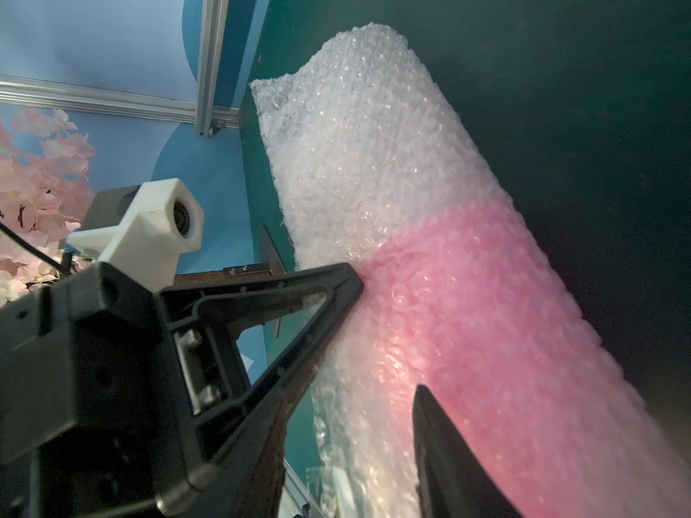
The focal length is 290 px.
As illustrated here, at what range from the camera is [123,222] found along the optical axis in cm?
14.2

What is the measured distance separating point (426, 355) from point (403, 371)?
1.0 centimetres

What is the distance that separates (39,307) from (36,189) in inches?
19.28

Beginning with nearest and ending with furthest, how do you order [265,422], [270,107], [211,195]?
[265,422], [270,107], [211,195]

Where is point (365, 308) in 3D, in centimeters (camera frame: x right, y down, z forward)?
(0.8, 1.9, 12.3)

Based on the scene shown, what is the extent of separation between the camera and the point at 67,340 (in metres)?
0.082

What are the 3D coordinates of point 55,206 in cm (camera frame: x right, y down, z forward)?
(-43.4, -7.4, 42.4)

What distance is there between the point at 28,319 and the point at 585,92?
0.216 metres

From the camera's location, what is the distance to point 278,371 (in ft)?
0.370

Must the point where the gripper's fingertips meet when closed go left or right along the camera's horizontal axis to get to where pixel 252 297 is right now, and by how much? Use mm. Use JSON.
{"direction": "left", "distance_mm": 41}

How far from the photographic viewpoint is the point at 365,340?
0.390 ft

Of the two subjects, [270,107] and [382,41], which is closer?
[382,41]

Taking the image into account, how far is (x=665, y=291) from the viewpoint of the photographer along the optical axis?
0.351ft

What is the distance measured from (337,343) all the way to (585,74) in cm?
14.8

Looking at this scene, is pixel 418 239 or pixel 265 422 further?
pixel 418 239

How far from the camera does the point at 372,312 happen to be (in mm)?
122

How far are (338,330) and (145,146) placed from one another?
27.71 inches

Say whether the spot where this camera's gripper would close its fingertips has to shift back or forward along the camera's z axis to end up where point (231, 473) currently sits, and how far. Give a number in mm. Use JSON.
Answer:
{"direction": "back", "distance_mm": 30}

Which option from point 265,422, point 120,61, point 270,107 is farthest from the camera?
point 120,61

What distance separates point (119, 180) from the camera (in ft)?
1.918

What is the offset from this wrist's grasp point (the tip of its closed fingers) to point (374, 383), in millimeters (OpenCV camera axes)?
(12, -4, 16)

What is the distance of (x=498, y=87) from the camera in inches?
5.96

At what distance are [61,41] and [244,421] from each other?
2.284 ft

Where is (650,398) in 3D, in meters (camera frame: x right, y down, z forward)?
(0.115, 0.049, 0.113)

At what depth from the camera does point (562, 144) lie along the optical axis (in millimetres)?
130

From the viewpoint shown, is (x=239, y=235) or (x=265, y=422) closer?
(x=265, y=422)

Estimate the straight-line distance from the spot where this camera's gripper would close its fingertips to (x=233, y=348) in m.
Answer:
0.055
